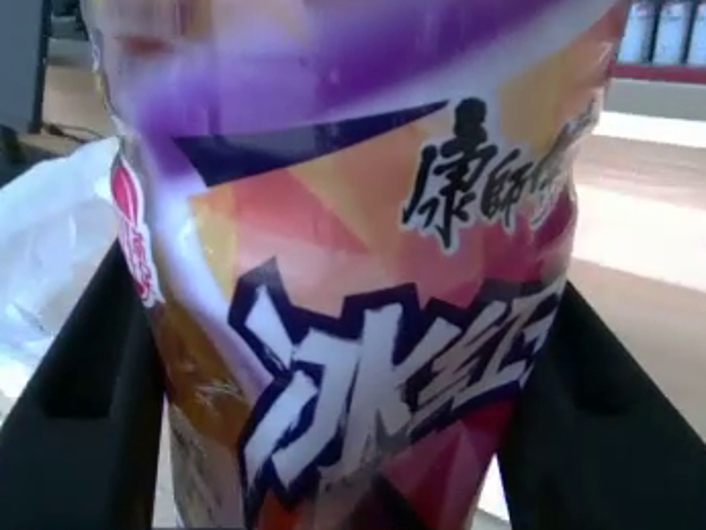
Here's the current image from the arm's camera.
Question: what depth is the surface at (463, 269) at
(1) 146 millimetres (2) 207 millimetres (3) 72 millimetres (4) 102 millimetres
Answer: 3

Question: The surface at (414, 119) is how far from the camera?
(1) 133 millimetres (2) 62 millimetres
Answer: 2

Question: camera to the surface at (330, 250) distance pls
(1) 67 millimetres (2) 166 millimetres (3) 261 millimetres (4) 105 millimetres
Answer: 1

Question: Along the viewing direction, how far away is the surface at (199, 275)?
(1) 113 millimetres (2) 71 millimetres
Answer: 2

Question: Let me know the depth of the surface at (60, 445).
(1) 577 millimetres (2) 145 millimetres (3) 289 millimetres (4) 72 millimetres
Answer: 4

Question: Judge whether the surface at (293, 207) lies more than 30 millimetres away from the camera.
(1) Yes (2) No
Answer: 1

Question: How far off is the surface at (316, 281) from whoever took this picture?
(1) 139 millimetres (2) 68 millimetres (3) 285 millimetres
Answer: 2

